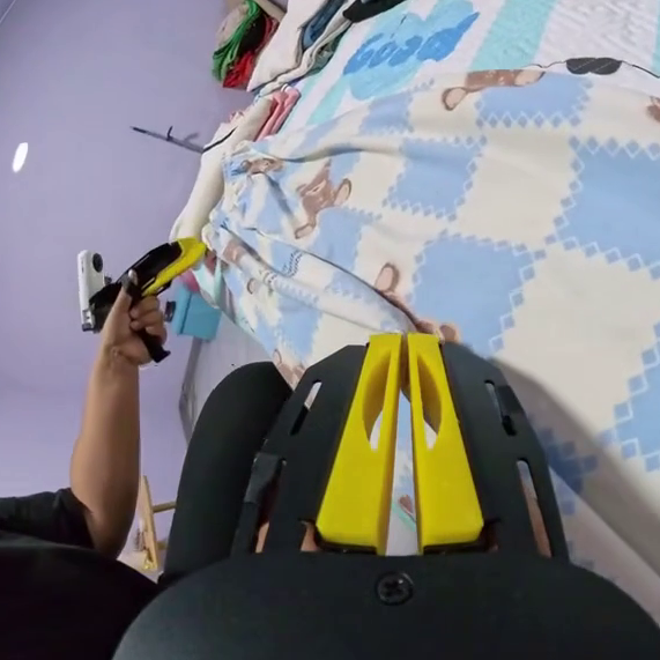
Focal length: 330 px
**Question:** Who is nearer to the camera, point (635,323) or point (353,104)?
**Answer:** point (635,323)

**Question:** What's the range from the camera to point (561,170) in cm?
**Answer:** 14.4 cm

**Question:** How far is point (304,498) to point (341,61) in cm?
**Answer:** 66.0 cm

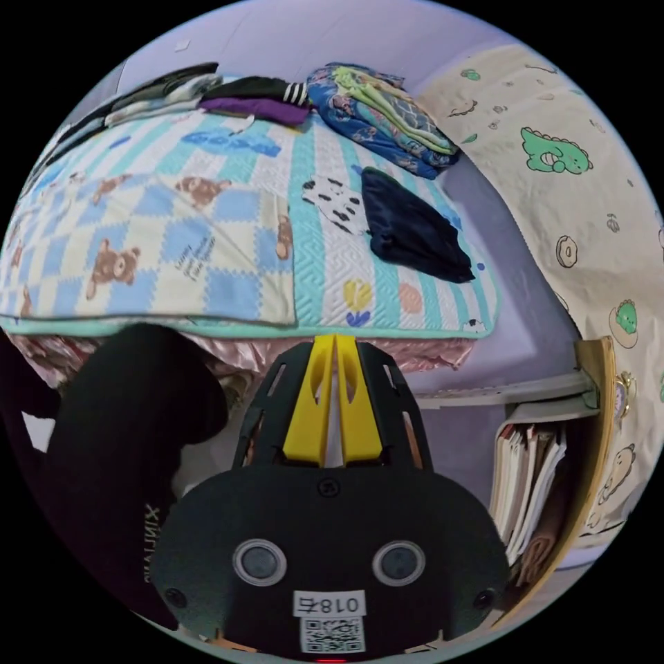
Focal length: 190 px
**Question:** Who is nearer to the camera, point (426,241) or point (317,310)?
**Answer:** point (317,310)

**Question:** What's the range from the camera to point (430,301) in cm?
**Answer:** 46.4 cm

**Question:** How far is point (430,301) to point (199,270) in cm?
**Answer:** 49.8 cm

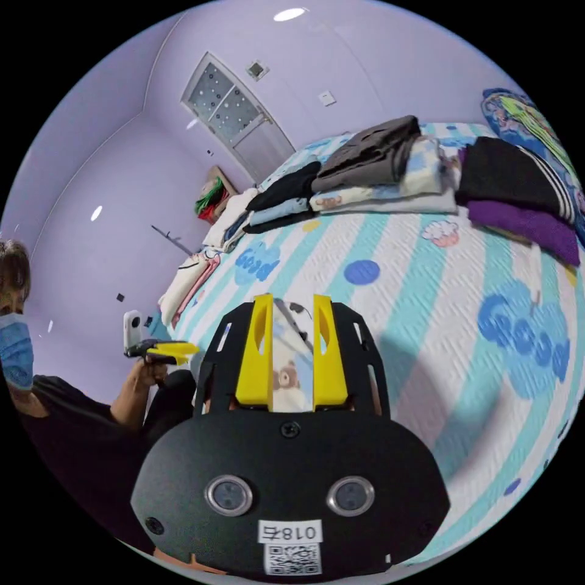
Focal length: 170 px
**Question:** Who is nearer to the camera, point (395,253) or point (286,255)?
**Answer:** point (395,253)

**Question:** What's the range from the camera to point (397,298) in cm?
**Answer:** 28.4 cm

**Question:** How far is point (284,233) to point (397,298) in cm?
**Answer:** 47.1 cm

